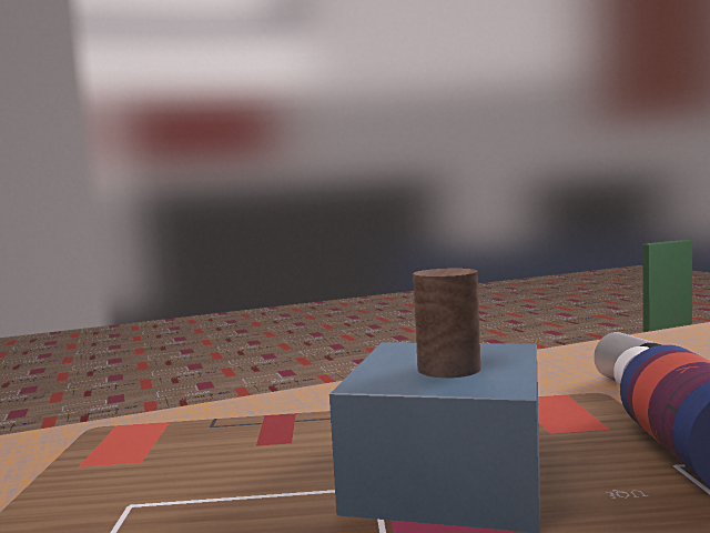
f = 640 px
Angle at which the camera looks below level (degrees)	6
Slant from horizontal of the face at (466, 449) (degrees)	90
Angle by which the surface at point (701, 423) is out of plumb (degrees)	1
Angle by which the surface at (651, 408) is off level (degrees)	82
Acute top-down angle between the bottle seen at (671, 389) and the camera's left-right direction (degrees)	88
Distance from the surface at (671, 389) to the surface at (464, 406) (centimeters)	11
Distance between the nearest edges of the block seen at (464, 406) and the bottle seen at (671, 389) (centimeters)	5
